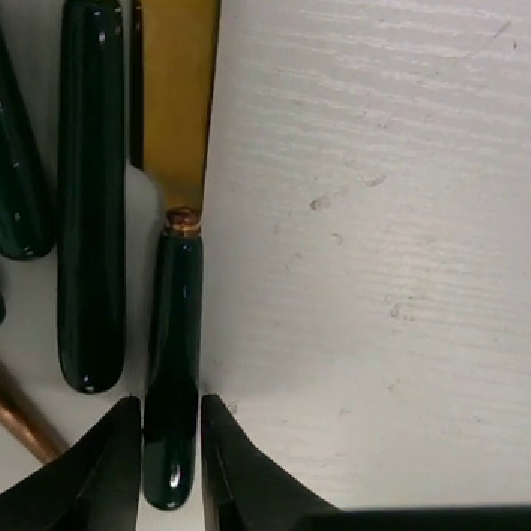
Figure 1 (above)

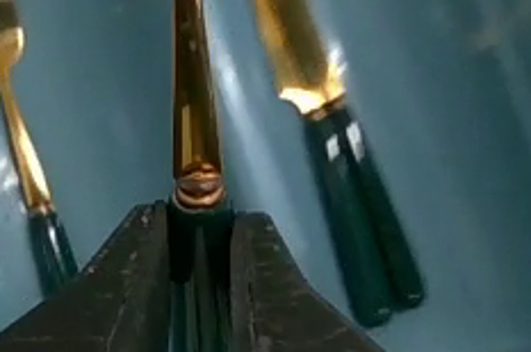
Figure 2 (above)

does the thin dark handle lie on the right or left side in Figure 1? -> Left
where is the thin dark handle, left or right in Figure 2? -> Right
